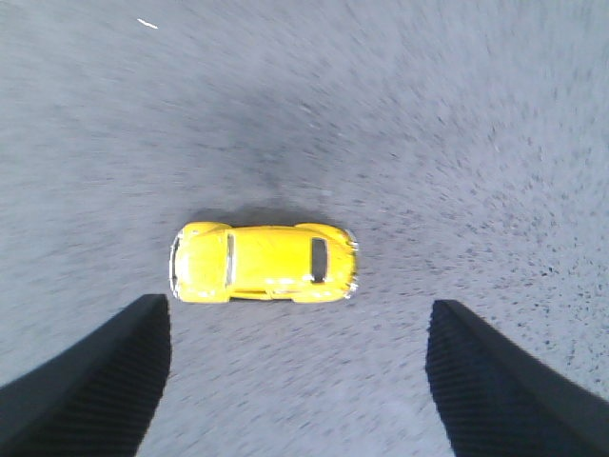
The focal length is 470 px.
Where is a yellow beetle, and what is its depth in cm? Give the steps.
Position in the image: (303, 262)
Edges: (169, 262), (355, 262)
Span in the image = 355 - 169 = 186 px
True span ≈ 10.7 cm
Depth = focal length · true span / span in the image = 470 · 10.7 / 186 = 27.0 cm
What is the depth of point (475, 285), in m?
0.286
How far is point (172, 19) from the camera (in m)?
0.323
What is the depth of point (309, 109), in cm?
30.9
